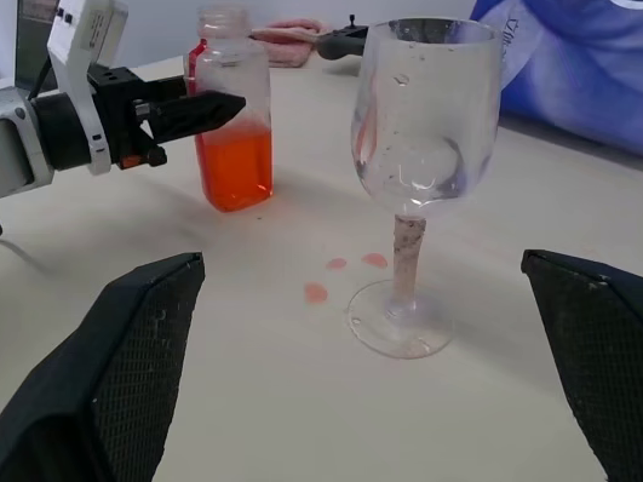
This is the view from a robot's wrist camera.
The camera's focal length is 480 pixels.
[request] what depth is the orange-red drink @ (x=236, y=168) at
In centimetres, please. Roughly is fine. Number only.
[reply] 40
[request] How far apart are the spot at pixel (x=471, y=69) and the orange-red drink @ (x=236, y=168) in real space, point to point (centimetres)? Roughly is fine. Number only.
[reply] 24
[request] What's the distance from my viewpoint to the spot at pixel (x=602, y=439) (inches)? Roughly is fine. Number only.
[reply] 3
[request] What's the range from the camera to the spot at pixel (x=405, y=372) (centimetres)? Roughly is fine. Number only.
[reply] 28
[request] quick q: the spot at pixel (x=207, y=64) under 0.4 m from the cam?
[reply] Yes
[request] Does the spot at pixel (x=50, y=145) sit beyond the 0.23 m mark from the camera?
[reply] Yes
